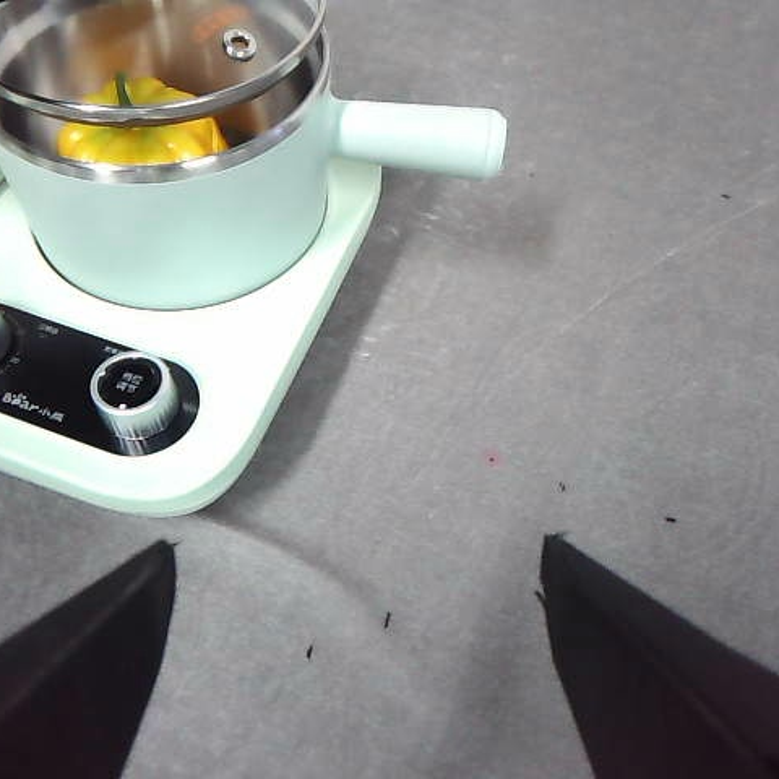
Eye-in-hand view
Looking at the image, does the pumpkin at column 143, row 137 sit to the right of the end effector?
Options: No | Yes
-> No
To have my jaws aim straight at the pumpkin at column 143, row 137, which way in my camera view: up or down?
Options: down | up
-> up
How deep is the pumpkin at column 143, row 137 relative to the fingertips, in the gripper's pointing direction?
Options: 25 centimetres | 12 centimetres
-> 25 centimetres
